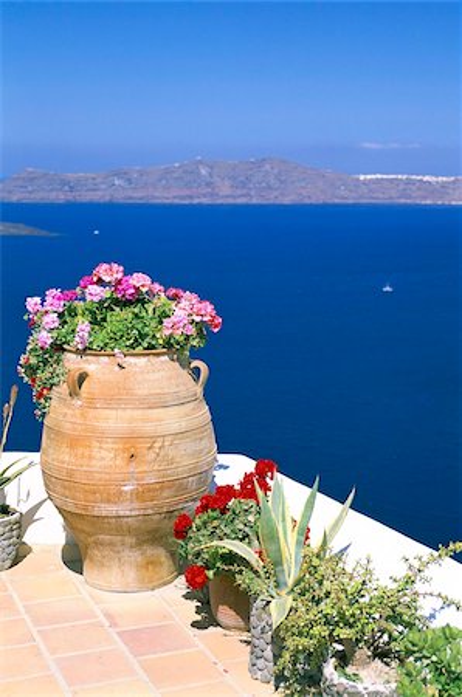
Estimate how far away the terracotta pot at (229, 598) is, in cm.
356.4
